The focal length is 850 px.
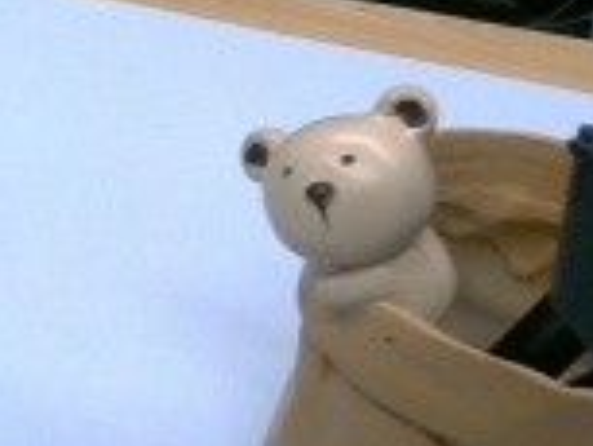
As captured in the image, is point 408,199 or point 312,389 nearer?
point 408,199

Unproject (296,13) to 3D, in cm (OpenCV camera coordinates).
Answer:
(-0.1, -11.6, 46.2)

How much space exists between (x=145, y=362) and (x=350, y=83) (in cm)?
17.9

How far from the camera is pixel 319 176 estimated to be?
0.131 meters

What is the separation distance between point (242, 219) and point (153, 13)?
18.0cm

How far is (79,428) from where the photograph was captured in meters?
0.216

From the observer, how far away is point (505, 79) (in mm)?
371

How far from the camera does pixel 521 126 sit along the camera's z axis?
340 millimetres

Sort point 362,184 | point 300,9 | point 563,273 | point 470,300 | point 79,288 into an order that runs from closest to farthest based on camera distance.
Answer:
point 563,273 → point 362,184 → point 470,300 → point 79,288 → point 300,9

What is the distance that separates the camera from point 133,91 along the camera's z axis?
0.359m

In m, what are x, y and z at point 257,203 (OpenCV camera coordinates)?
(-0.014, -0.007, 0.295)

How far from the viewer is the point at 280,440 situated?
180mm

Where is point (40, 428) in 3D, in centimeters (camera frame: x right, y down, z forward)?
(-6.6, 5.3, 21.5)

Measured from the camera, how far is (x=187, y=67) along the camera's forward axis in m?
0.376

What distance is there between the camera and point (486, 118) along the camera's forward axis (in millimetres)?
345

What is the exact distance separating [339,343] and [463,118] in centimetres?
21.4

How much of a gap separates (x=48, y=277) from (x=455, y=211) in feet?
0.442

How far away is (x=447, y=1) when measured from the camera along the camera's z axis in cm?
173.7

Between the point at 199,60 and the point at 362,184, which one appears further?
the point at 199,60

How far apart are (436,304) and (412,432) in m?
0.022

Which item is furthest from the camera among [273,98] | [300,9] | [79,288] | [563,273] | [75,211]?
[300,9]

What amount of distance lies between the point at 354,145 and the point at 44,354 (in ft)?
0.457

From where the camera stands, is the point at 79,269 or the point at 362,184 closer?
the point at 362,184
